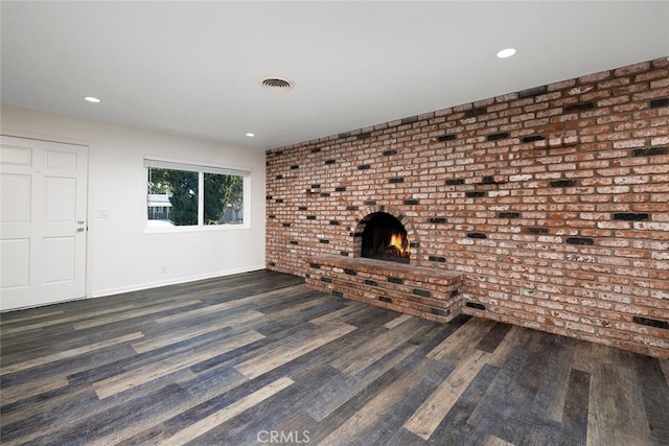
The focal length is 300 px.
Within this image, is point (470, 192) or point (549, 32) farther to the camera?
point (470, 192)

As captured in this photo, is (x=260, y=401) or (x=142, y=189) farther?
(x=142, y=189)

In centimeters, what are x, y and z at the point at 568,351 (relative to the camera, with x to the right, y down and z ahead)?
(189, 104, 244)

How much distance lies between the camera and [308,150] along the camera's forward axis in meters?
5.02

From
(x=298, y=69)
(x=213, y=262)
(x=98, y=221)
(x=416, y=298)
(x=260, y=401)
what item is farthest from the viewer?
(x=213, y=262)

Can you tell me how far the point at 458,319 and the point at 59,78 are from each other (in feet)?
14.5

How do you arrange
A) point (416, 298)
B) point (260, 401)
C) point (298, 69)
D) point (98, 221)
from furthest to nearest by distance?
1. point (98, 221)
2. point (416, 298)
3. point (298, 69)
4. point (260, 401)

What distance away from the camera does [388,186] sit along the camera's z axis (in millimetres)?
4004

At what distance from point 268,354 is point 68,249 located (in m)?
3.20

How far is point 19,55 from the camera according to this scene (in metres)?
2.29

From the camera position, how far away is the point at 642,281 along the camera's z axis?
7.91 feet

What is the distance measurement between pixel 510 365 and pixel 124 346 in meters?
3.05

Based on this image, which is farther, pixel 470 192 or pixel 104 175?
pixel 104 175

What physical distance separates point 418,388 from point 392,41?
2.33 m

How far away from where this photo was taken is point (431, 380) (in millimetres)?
2021

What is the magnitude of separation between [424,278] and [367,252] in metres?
1.50

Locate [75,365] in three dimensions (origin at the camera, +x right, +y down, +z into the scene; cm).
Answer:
(-189, 104, 220)

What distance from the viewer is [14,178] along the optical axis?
339 cm

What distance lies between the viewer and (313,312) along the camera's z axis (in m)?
3.33

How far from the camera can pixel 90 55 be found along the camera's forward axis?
7.54 ft

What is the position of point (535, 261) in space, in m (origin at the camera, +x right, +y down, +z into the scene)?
(1.92, 0.37, 2.88)

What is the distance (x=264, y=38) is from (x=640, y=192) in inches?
123

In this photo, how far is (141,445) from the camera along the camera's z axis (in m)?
1.45
